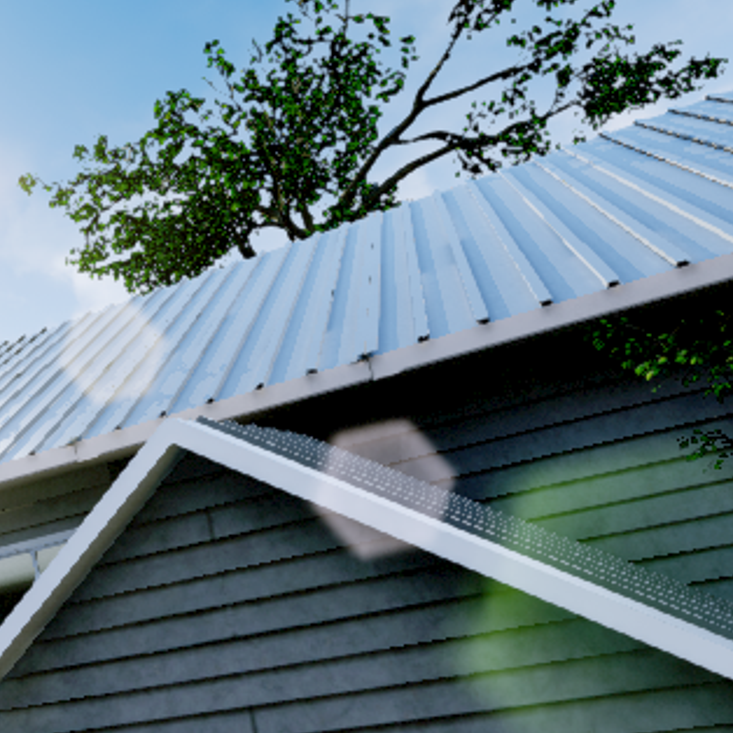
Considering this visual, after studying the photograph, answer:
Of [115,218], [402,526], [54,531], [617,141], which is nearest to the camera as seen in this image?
[402,526]

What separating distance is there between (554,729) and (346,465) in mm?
2069

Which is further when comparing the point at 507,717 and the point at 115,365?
the point at 115,365

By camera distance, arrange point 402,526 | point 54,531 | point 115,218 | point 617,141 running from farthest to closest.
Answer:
point 115,218, point 617,141, point 54,531, point 402,526

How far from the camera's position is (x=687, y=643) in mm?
3474

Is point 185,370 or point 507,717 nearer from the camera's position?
point 507,717

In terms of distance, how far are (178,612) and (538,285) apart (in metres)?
4.18

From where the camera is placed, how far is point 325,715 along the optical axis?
395 centimetres

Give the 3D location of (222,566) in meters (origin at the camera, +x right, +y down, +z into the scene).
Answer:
(-0.83, 1.15, 4.14)

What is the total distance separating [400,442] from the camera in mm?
7074

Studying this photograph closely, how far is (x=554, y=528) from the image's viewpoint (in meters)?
6.76

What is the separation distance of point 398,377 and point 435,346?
0.46 metres

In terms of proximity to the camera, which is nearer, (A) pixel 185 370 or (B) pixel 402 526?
(B) pixel 402 526

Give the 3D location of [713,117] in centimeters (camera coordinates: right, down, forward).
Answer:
(417, -305, 1053)

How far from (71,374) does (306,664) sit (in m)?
6.82

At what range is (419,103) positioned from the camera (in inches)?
1067

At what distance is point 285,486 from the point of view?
3847 millimetres

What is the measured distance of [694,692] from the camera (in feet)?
12.2

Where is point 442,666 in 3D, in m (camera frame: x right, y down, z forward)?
(0.36, 1.55, 3.89)

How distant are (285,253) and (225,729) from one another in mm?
8919

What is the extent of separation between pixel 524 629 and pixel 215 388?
13.0 ft

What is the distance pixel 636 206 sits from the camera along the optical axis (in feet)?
26.9

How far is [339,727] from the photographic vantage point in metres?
3.92
